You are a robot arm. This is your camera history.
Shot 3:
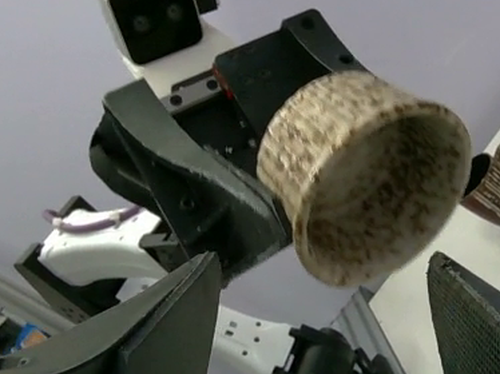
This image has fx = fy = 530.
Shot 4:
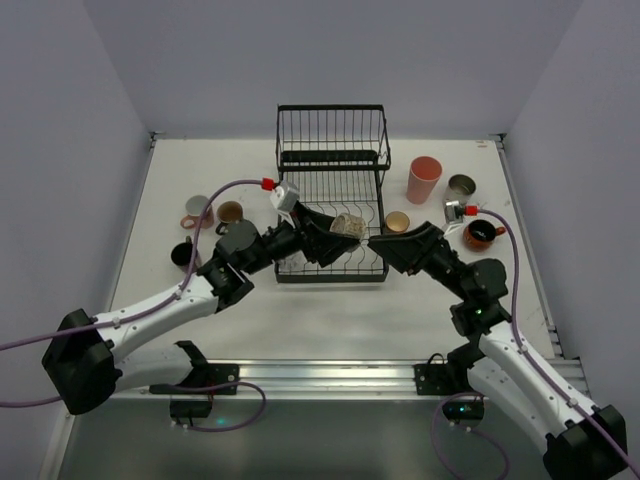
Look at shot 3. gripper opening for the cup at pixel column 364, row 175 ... 0.064 m
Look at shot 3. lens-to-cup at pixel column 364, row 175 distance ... 0.200 m
